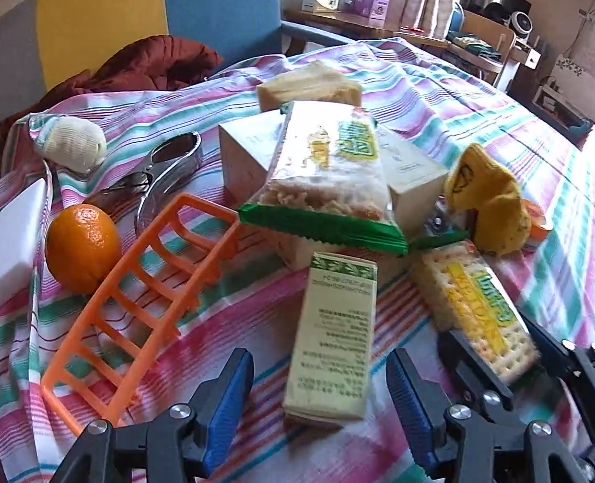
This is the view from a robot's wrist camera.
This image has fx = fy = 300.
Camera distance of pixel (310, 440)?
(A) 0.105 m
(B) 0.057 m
A

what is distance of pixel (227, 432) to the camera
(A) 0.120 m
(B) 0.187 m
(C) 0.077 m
C

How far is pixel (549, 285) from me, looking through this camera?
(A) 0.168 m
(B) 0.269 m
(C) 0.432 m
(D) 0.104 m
A

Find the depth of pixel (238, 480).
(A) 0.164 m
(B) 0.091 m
B

